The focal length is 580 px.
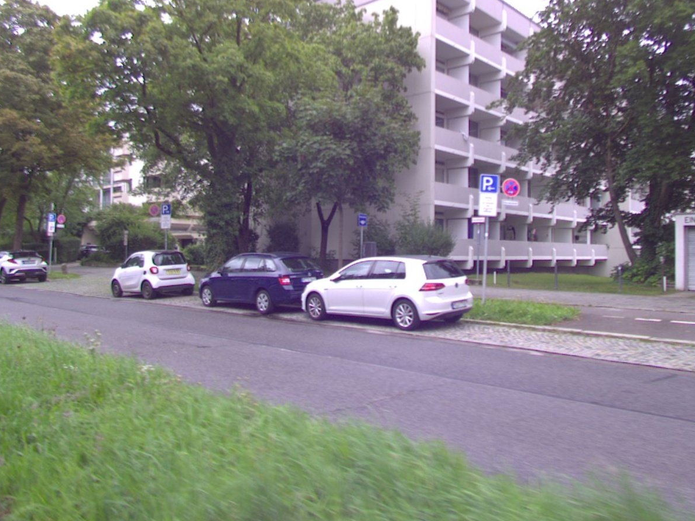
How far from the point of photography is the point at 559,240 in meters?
40.5

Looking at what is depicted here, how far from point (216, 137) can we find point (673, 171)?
15967 mm

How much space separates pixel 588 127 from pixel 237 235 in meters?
14.6

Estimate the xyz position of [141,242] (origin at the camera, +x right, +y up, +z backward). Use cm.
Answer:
(-1456, 131, -4214)

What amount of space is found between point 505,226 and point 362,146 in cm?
2186

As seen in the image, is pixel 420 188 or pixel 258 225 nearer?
pixel 420 188

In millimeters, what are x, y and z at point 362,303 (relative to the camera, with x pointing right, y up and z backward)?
(329, -872, -12309)

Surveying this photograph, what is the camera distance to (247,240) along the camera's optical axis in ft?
112

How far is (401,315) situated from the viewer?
11.8m

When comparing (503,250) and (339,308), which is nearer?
(339,308)

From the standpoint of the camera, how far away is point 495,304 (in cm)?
1374

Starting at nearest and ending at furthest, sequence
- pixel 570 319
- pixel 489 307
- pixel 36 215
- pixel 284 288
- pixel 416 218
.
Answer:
pixel 570 319 < pixel 489 307 < pixel 284 288 < pixel 416 218 < pixel 36 215

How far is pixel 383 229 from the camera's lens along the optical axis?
29255 millimetres

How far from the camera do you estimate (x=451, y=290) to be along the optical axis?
11490 millimetres

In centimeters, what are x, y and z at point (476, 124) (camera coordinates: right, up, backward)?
(750, 764, -3313)

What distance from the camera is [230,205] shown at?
21.3 meters

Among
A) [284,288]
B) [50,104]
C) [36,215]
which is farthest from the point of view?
[36,215]

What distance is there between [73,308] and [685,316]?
15173 millimetres

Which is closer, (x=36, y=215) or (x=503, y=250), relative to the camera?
(x=503, y=250)

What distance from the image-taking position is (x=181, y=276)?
1967 cm

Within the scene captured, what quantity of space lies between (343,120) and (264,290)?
15.9 feet

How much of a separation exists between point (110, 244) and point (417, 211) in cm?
2584

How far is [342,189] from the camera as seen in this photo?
16.2m
